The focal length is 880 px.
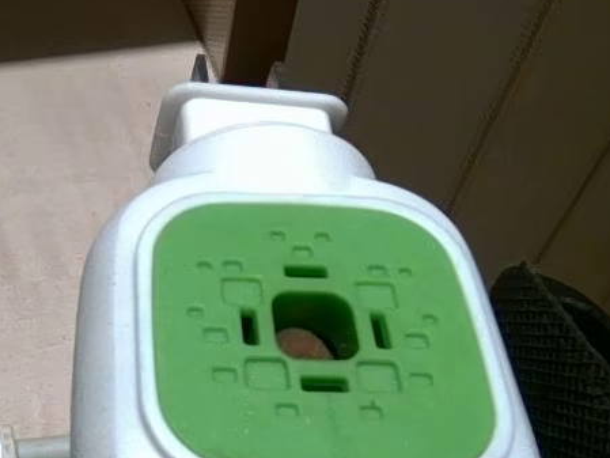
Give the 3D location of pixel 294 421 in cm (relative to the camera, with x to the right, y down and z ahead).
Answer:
(-0.1, 2.0, 9.3)

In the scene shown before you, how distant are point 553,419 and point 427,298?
0.020 meters

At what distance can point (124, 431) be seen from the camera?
0.296 ft

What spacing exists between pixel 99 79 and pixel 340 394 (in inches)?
7.07

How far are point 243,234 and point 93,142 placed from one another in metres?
0.139

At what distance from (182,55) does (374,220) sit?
0.547ft

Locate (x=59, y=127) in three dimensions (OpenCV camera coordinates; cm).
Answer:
(-6.8, -2.9, 23.7)

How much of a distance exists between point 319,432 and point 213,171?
0.133ft

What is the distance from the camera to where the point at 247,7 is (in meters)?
0.245

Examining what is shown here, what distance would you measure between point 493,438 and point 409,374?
11 mm

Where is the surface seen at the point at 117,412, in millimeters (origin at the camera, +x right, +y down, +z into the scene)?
(-20, 20, 92)

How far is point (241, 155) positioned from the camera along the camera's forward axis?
121mm

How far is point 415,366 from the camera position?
101 millimetres

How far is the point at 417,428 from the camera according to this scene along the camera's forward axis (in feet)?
0.314

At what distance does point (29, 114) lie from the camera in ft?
0.781

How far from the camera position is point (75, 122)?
0.240 m

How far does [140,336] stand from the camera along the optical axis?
0.316 ft

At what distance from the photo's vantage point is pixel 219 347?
9.7 centimetres
